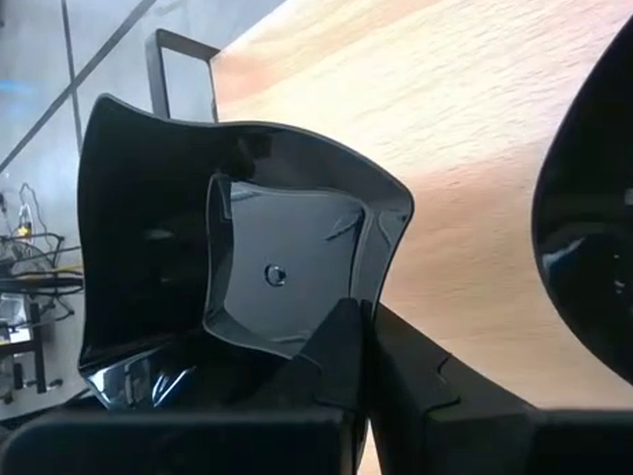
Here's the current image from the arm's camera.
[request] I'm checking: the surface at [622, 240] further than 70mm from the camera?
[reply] Yes
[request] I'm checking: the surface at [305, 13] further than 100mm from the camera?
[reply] Yes
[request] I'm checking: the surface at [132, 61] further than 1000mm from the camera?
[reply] Yes
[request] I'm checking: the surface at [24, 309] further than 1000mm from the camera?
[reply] Yes
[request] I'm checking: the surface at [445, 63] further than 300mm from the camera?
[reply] No
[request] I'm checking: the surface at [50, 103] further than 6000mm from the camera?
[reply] No
